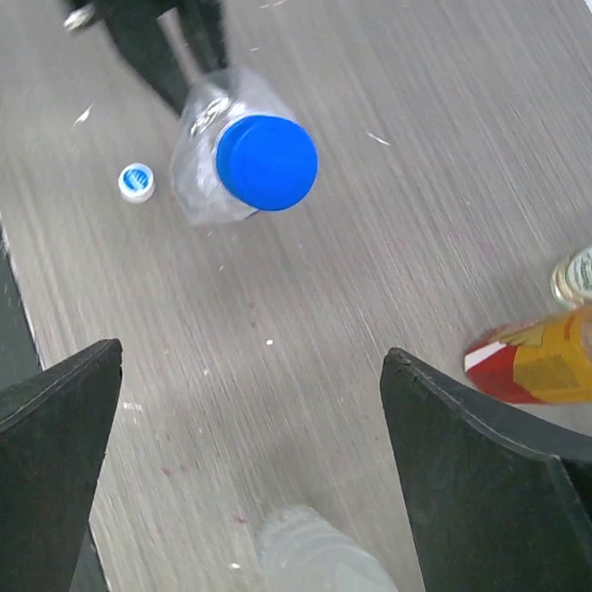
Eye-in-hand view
To shift the view from the labelled bottle @ column 585, row 354 toward the white cap @ column 136, row 179, should the camera pan right or left? Return JSON. Answer: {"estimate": "left"}
If this photo were flipped top-to-bottom, would the dark blue cap @ column 268, row 157 be to the right or left of the white cap @ column 136, row 179? Return JSON. Answer: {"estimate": "right"}
Going to the labelled bottle @ column 585, row 354 after the dark blue cap @ column 268, row 157, would the gripper head left or right? Return JSON. Answer: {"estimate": "right"}
If both were identical tools, which would look larger to this wrist camera, the dark blue cap @ column 268, row 157 or the white cap @ column 136, row 179? Return JSON. Answer: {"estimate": "the dark blue cap"}
Which would a lidar pulse from the camera bounce back from sooner: the dark blue cap @ column 268, row 157 or the white cap @ column 136, row 179? Return JSON. Answer: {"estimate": "the dark blue cap"}
